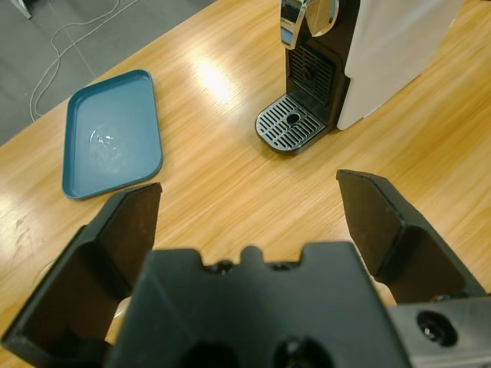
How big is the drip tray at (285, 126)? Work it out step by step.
Real span ≈ 7.4 cm
Opposite edges: (270, 146), (303, 108)
Span in the image = √((303 - 270)² + (146 - 108)²) = 50 px
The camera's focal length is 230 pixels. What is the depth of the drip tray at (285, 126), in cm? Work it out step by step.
Distance from the camera = focal length · real span / span in the image = 230 · 7.4 / 50 = 34.0 cm
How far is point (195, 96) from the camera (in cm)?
40.0
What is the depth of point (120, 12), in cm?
192.8
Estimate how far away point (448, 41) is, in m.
0.36
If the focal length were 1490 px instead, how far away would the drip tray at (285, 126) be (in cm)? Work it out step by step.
Distance from the camera = focal length · real span / span in the image = 1490 · 7.4 / 50 = 220.5 cm
